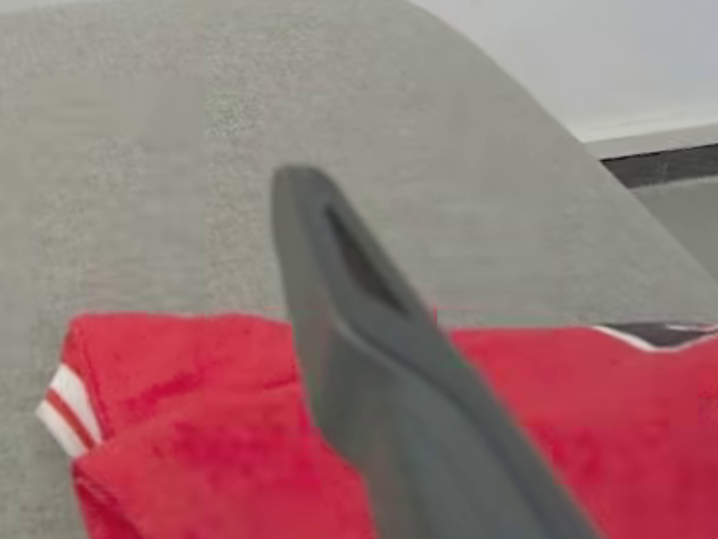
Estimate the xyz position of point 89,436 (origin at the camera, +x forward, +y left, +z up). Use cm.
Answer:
(22.0, 6.6, -4.3)

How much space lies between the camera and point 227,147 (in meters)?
0.332

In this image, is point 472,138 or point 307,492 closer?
point 307,492

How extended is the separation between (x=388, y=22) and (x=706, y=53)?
504mm

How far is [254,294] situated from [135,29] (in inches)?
7.00

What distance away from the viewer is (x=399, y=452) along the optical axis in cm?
8.2

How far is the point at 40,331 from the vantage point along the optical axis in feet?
0.821

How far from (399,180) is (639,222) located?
0.285 feet

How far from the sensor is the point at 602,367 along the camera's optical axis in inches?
9.80

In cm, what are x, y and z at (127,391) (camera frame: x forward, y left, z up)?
(22.1, 5.6, -3.1)

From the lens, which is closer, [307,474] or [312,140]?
[307,474]

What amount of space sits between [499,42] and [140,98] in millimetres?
470

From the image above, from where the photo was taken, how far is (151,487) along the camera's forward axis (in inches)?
7.43

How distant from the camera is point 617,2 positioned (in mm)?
779

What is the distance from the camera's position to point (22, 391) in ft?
0.771

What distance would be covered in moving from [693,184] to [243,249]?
774mm

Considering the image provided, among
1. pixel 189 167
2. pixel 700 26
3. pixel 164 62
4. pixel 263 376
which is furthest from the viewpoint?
pixel 700 26

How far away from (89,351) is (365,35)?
24.8 centimetres

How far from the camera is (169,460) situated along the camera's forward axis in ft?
0.644

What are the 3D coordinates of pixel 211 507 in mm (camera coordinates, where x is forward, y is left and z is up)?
(191, 30, -49)

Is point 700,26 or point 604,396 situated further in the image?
point 700,26

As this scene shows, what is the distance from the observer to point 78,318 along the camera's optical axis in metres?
0.236

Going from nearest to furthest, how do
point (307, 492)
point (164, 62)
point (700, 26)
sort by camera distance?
1. point (307, 492)
2. point (164, 62)
3. point (700, 26)
